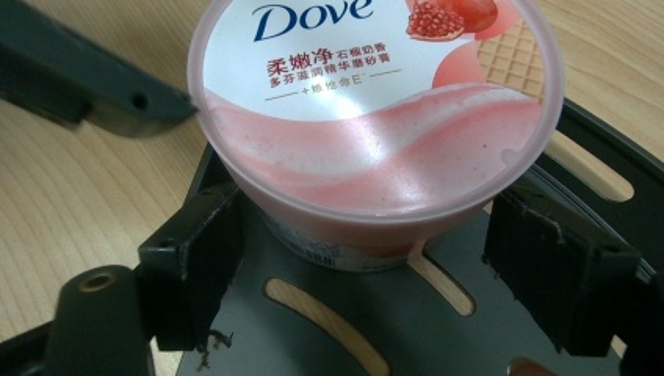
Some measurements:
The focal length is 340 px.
The photo places the tub located at (376, 110) at a depth of 8.1 cm.
Ranking the spot at (33, 118) and the spot at (321, 19) by depth, the farther comes out as the spot at (33, 118).
The distance between the lens and the spot at (412, 79) is 8.5 cm.
The distance from the camera to the spot at (19, 75) is 6.2 cm.
Of the spot at (467, 22) and the spot at (577, 138), the lower depth value goes to the spot at (467, 22).
